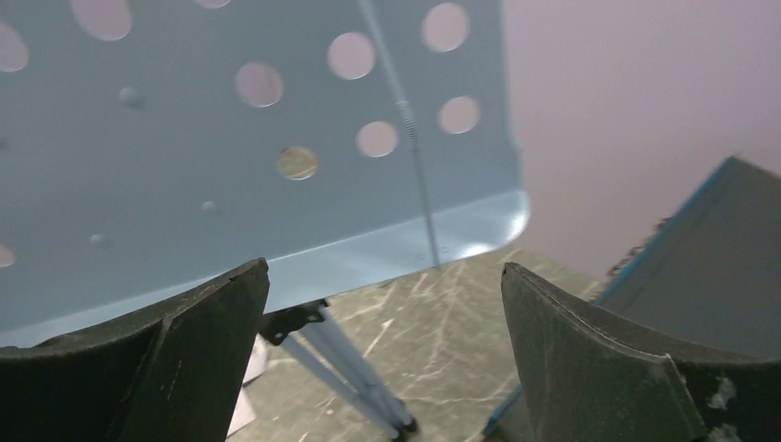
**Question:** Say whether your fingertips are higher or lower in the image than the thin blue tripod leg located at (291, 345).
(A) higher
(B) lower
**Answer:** A

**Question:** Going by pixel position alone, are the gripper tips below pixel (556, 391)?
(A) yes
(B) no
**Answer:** B

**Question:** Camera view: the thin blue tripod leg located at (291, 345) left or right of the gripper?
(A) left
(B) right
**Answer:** A

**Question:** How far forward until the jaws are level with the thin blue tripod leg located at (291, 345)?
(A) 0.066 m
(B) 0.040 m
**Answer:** A

